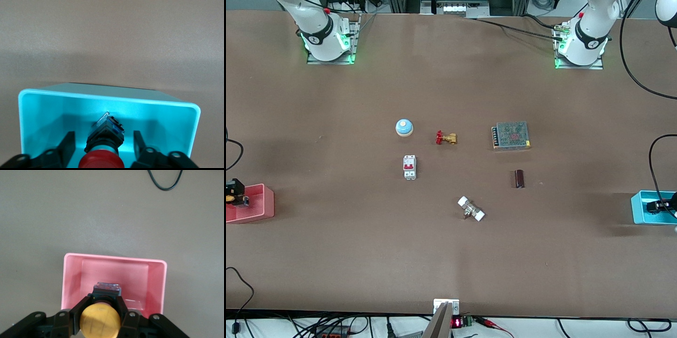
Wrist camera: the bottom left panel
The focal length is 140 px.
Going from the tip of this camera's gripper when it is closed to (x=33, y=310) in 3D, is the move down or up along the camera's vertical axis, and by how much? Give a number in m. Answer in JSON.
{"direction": "down", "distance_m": 0.049}

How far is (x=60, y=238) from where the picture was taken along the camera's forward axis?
0.259 m

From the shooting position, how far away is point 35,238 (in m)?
0.260

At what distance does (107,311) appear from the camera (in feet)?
0.390

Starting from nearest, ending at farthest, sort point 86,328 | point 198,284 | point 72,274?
point 86,328
point 72,274
point 198,284

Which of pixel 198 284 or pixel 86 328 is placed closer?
pixel 86 328

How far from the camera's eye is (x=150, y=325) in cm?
10.7

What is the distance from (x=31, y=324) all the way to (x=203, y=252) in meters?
0.282

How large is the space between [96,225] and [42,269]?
132mm

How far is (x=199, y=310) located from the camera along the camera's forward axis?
0.824 feet

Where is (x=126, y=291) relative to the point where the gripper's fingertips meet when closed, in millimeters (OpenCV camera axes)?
(37, 9, 89)

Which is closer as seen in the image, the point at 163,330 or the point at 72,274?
the point at 163,330

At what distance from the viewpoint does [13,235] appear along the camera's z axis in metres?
0.261

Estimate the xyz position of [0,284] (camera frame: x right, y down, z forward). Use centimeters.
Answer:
(-21.9, 5.9, 26.2)

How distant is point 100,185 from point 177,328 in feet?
0.835

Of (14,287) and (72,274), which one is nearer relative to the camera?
(72,274)

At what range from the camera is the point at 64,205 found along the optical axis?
25.9cm

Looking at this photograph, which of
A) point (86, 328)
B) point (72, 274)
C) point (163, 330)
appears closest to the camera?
point (163, 330)

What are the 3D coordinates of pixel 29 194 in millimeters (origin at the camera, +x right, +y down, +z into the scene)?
(-162, -116, 261)

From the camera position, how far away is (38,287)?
0.854ft

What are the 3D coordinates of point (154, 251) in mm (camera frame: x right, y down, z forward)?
(78, -6, 254)

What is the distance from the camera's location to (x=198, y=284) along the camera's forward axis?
0.251 m

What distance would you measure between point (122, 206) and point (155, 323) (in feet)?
0.686

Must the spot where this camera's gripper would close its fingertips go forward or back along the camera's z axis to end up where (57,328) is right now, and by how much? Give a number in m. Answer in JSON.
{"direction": "back", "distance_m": 0.075}

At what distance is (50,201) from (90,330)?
0.792 feet

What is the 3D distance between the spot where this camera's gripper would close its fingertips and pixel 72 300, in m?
0.080

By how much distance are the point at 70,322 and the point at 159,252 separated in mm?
199
